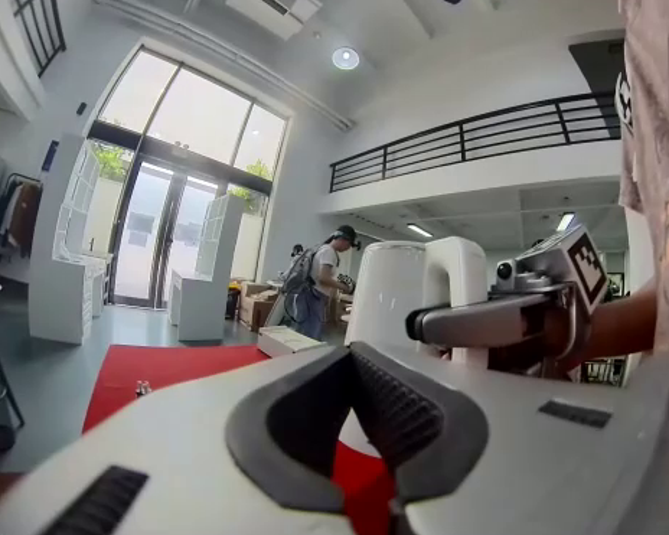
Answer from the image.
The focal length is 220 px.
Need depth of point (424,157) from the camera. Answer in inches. 131.4 in from the camera.
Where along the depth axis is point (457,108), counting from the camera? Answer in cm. 283.7 cm.
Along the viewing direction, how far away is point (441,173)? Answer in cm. Looks like 296.4 cm.
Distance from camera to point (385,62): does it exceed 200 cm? yep
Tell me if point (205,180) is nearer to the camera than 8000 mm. yep
